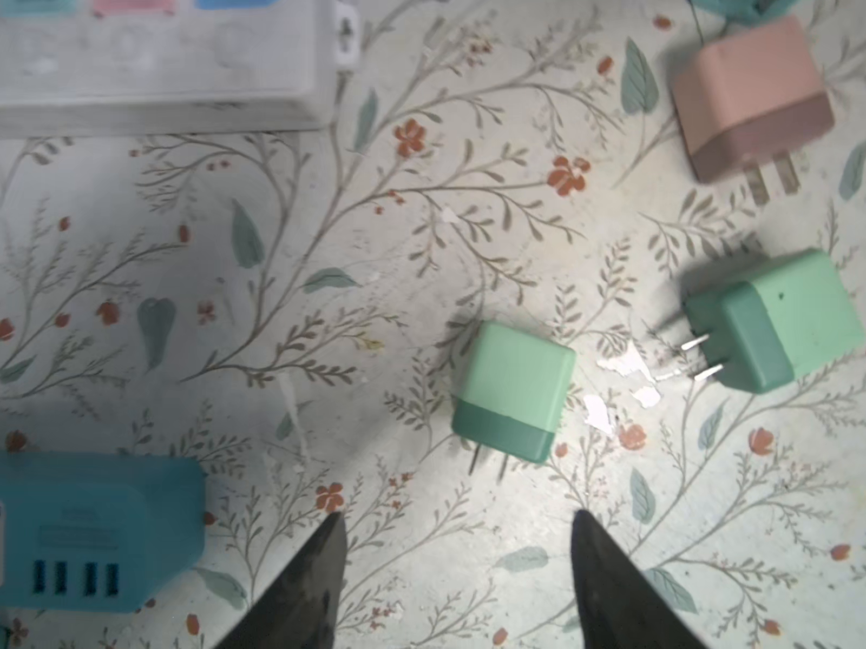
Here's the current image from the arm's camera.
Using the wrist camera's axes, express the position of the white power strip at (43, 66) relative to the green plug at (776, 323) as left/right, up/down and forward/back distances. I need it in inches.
11.4 to the left / 3.8 up / 0.3 forward
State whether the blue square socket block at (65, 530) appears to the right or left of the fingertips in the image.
left
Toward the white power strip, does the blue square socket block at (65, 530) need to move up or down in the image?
up
